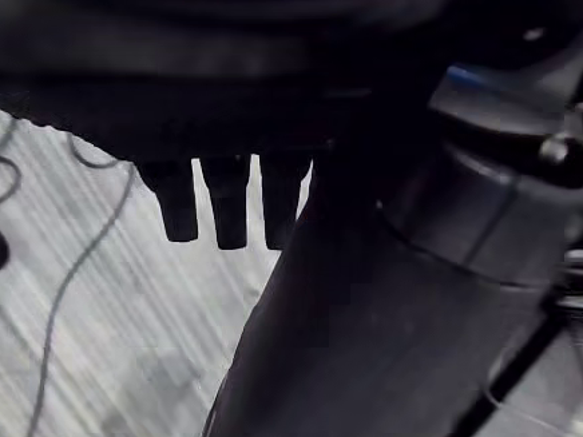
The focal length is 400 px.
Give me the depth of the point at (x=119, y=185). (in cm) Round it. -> 65 cm
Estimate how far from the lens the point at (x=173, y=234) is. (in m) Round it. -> 0.16 m
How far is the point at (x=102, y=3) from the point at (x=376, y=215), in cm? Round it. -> 4 cm
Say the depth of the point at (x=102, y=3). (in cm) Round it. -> 5 cm
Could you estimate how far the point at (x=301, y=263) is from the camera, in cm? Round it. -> 7 cm
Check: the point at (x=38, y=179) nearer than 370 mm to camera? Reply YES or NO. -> NO
